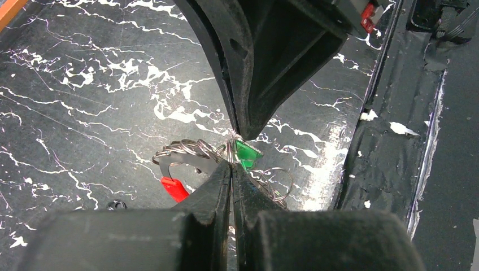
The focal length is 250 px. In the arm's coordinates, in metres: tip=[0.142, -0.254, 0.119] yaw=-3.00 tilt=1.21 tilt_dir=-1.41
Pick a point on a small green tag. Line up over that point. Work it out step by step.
Small green tag: at (248, 153)
Spot straight below the gripper: (237, 188)
Error right in the image ≈ 0.011 m
Error up in the image ≈ 0.013 m
Image right, in the arm's axes = (cos(yaw), sin(yaw)) = (cos(-3.00), sin(-3.00)) = (-0.990, -0.141)
Image up, in the arm's axes = (-sin(yaw), cos(yaw)) = (0.141, -0.990)
Move = error right * image right + error up * image up = 0.011 * (-0.990, -0.141) + 0.013 * (0.141, -0.990) = (-0.009, -0.014) m
New position = tip + move = (0.142, -0.254) + (-0.009, -0.014) = (0.133, -0.268) m
Distance to move = sqrt((-0.009)^2 + (-0.014)^2) = 0.017 m
Lined up already (within 0.02 m)? 0.017 < 0.02, so yes
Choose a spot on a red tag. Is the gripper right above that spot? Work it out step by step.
Red tag: at (177, 191)
Spot straight below the gripper: (237, 188)
Error right in the image ≈ -0.046 m
Error up in the image ≈ -0.010 m
Image right, in the arm's axes = (cos(yaw), sin(yaw)) = (cos(-3.00), sin(-3.00)) = (-0.990, -0.141)
Image up, in the arm's axes = (-sin(yaw), cos(yaw)) = (0.141, -0.990)
Move = error right * image right + error up * image up = -0.046 * (-0.990, -0.141) + (-0.010) * (0.141, -0.990) = (0.044, 0.016) m
New position = tip + move = (0.142, -0.254) + (0.044, 0.016) = (0.186, -0.238) m
Distance to move = sqrt(0.044^2 + 0.016^2) = 0.047 m
Lined up (within 0.02 m)? 0.047 >= 0.02, so no
